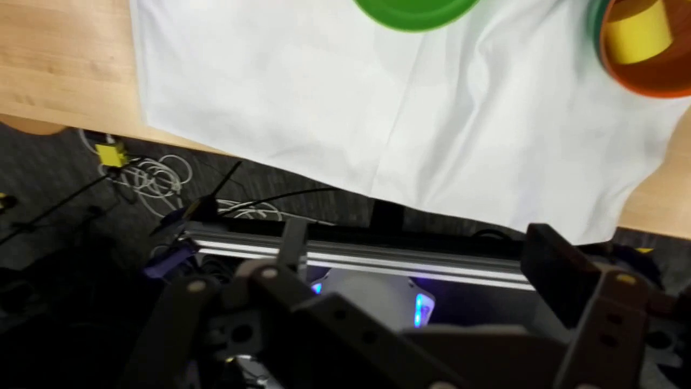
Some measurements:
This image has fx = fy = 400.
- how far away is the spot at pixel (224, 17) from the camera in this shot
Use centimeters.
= 40.1
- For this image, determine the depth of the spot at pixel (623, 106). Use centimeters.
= 37.4
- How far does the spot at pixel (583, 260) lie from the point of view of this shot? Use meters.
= 0.127
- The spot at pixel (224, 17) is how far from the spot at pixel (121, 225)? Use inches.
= 81.6
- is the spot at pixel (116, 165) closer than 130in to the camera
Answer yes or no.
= yes
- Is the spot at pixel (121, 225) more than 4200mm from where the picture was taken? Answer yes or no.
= no
